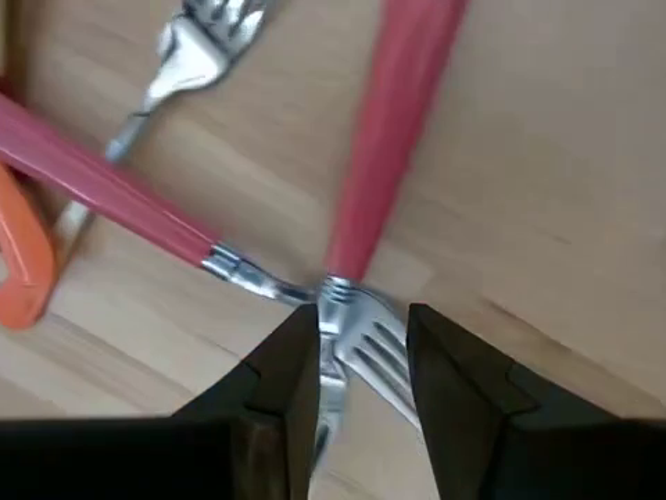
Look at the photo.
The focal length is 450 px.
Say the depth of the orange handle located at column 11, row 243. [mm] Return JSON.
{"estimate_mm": 149}

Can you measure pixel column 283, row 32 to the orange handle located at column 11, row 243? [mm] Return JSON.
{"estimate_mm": 114}

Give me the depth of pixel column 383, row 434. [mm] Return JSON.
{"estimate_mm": 167}

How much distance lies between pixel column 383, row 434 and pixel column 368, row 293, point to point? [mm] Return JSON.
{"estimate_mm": 61}

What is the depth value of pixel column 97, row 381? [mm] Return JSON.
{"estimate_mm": 189}

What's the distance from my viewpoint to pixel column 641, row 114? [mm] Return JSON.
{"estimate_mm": 113}

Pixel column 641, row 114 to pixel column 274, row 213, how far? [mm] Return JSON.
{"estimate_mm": 103}

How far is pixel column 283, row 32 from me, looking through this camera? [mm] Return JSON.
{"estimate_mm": 122}

